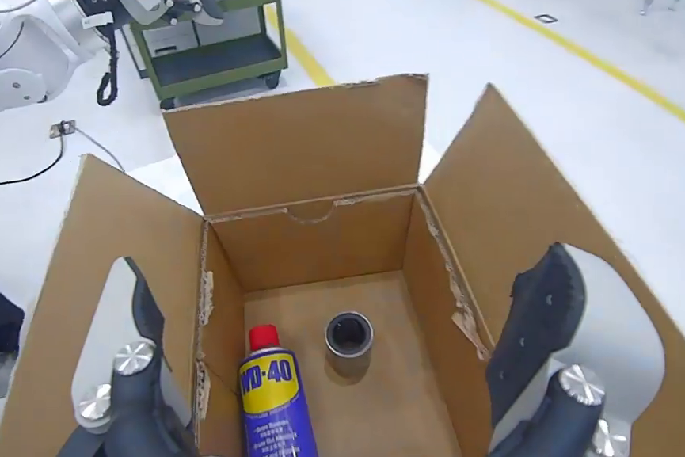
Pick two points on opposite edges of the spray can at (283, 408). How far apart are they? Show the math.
Physical span ≈ 5.9 cm
Edges: (245, 417), (306, 404)
Apparent span = √((306 − 245)² + (417 − 404)²) = 62 px
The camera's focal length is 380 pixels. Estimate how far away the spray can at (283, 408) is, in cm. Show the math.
Distance from the camera = focal length × physical span ÷ apparent span = 380 × 5.9 ÷ 62 = 36.2 cm
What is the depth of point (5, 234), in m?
1.345
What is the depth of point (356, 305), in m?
0.486
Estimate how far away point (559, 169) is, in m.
0.239
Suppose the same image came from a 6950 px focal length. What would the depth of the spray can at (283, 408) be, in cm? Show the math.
Distance from the camera = focal length × physical span ÷ apparent span = 6950 × 5.9 ÷ 62 = 661.4 cm
